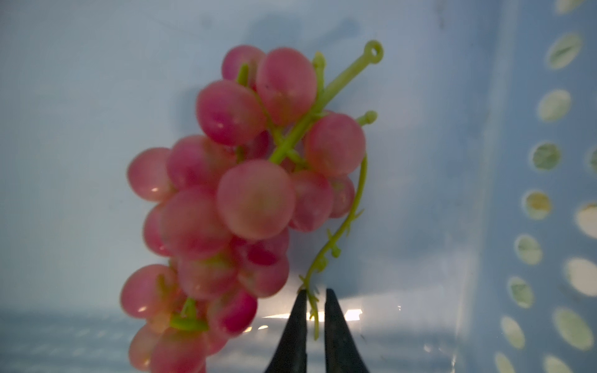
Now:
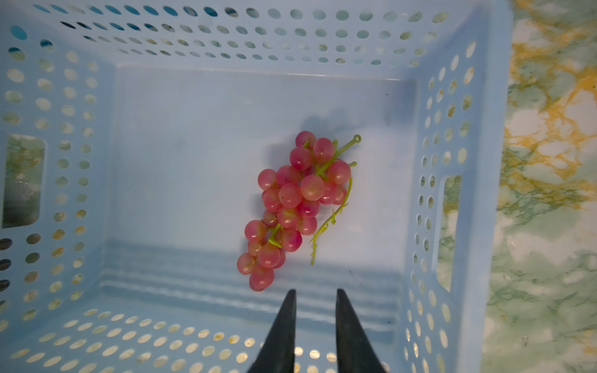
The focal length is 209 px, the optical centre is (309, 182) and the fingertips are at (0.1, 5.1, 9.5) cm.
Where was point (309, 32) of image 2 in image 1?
out of view
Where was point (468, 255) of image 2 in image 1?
out of view
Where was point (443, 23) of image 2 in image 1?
out of view
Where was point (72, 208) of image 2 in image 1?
out of view
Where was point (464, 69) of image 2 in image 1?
out of view
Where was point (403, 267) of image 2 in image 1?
[466, 328]
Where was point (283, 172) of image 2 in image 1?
[186, 153]
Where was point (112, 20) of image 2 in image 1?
out of view
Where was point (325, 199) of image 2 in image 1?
[306, 217]
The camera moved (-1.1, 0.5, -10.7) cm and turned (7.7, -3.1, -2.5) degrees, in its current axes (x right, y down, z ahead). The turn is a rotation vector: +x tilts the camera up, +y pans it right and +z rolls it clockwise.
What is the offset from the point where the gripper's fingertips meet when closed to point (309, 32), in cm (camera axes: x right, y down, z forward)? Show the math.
In image 1: out of view, so can't triangulate
Depth by eye ≈ 15.2 cm
Right of the camera ≈ 0.0 cm
Down from the camera ≈ -10.2 cm
Offset = (right, down, depth) − fingertips = (0.0, -10.2, 15.2) − (0.1, 5.1, 9.5) = (-0.1, -15.3, 5.7) cm
Would closing now pinch that exact spot? no
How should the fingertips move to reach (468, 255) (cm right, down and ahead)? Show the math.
In image 1: out of view, so can't triangulate
Depth by eye ≈ 11.4 cm
Right of the camera ≈ 8.7 cm
Down from the camera ≈ 3.7 cm
Offset = (right, down, depth) − fingertips = (8.7, 3.7, 11.4) − (0.1, 5.1, 9.5) = (8.6, -1.4, 1.9) cm
Would closing now pinch that exact spot? no
